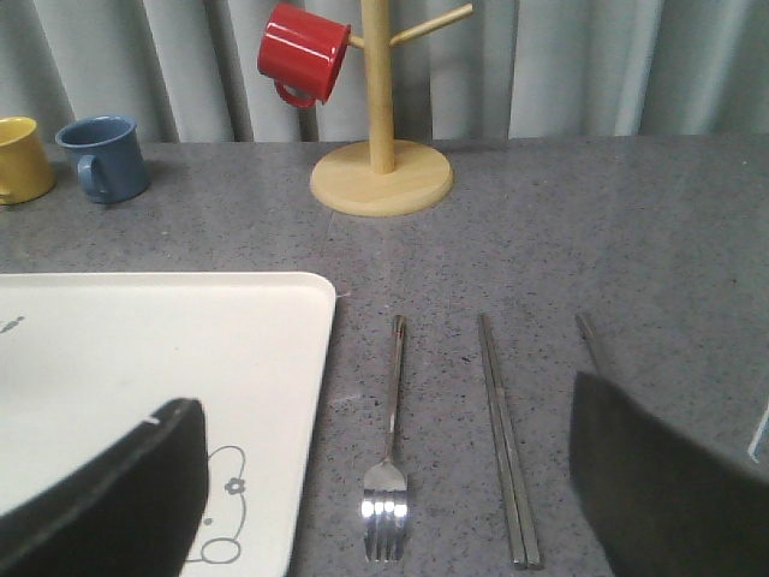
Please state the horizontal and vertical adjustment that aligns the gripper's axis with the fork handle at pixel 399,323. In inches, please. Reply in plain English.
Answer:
The in-plane displacement from the gripper axis to the fork handle at pixel 399,323 amounts to 0.3 inches to the right and 4.6 inches down.
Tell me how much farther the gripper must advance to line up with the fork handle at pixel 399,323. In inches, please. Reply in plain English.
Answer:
The fork handle at pixel 399,323 lies ahead of the gripper tips, along the gripper axis, by 11.9 inches.
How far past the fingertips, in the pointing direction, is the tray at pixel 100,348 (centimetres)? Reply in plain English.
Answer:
Depth-wise, along the approach, the tray at pixel 100,348 lies in front of the fingers by 28.5 centimetres.
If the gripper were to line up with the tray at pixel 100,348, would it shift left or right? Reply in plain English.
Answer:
To bring the tool in line with the tray at pixel 100,348, nudge it left.
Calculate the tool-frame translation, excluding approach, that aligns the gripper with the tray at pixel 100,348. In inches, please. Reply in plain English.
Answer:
Aligning the claw with the tray at pixel 100,348 in the gripper's own frame takes 8.2 inches to the left and 5.1 inches down.
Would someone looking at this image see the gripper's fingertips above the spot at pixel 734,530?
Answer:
Yes.
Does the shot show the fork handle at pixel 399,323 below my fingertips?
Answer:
No.
